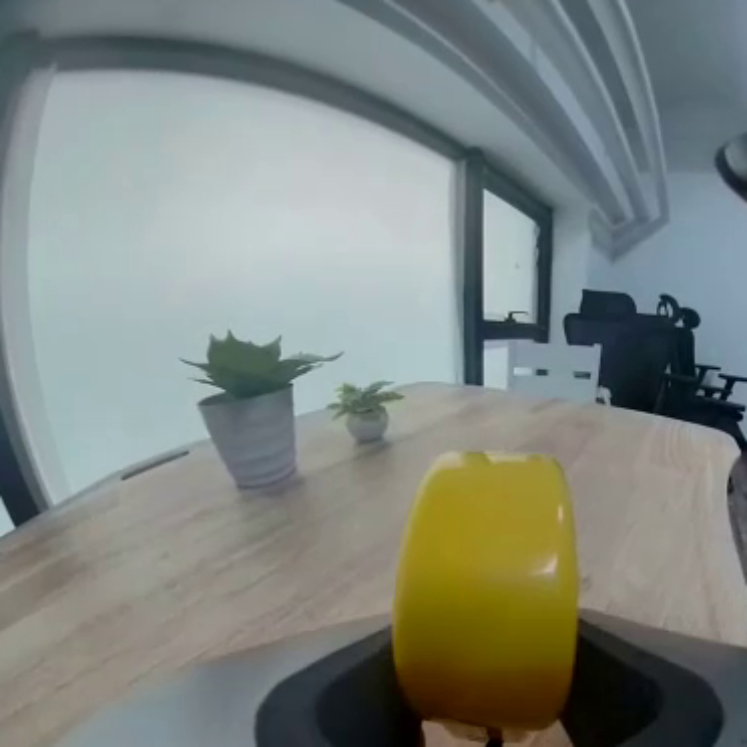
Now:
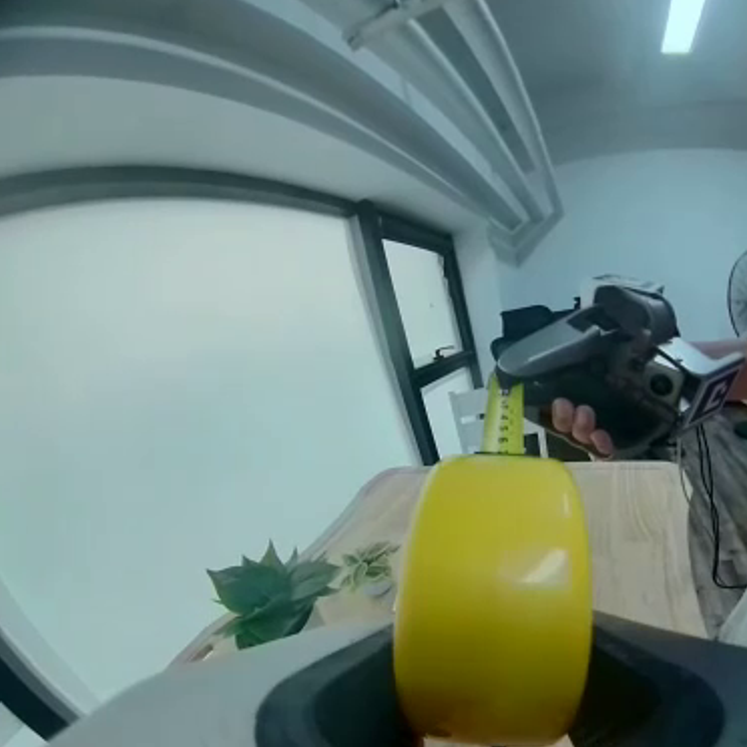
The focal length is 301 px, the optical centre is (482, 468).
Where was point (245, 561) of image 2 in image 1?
[249, 344]
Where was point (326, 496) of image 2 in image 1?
hidden
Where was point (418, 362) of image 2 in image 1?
[489, 315]
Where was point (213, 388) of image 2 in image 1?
[289, 264]
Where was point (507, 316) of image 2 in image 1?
[587, 293]
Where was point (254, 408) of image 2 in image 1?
[320, 295]
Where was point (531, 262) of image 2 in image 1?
[626, 260]
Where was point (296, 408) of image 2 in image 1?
[359, 311]
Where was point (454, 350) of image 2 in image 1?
[528, 318]
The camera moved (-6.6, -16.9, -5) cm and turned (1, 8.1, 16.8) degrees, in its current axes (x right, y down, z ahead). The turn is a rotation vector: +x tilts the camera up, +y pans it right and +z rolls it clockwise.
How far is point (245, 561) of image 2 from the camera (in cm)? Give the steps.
Match in image 1: (249, 344)
Lens distortion: too large to triangulate
Estimated depth ≈ 31.1 cm
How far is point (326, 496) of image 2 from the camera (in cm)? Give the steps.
Match in image 1: hidden, so can't triangulate
Estimated depth ≈ 106.9 cm
